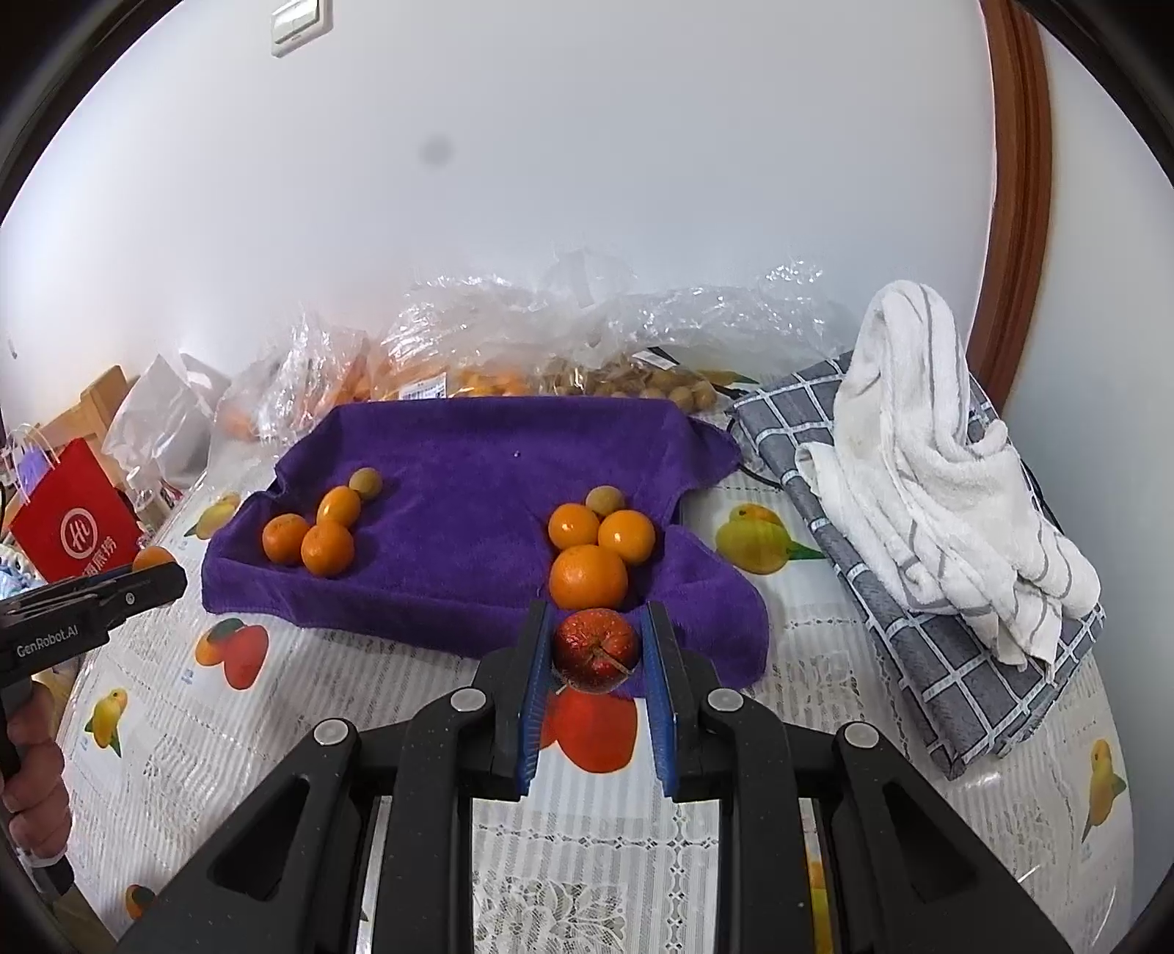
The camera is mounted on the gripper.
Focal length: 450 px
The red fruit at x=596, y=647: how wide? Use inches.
0.9 in
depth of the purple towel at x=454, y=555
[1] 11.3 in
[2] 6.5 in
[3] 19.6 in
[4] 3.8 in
1
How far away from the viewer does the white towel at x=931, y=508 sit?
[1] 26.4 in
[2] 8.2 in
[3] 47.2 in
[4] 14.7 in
2
